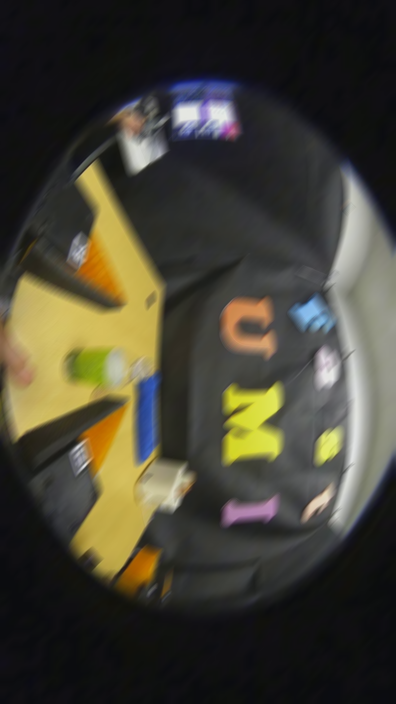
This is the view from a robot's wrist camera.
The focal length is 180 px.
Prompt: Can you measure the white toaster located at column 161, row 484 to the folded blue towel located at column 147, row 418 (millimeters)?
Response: about 254 mm

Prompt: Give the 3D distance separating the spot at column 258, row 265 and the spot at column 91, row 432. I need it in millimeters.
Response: about 1005 mm

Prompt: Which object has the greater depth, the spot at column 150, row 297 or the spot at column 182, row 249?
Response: the spot at column 182, row 249

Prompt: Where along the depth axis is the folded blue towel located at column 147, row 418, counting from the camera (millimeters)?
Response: about 571 mm

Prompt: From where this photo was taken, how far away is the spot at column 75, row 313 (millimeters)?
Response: about 257 mm

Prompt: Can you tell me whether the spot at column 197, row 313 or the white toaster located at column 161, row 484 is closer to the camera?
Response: the white toaster located at column 161, row 484

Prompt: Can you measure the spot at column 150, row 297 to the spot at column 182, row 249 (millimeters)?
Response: about 353 mm

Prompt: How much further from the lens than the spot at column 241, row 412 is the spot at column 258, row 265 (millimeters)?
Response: about 133 mm

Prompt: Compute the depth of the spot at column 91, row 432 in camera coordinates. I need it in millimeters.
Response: about 84 mm

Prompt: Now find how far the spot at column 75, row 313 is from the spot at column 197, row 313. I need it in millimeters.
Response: about 608 mm

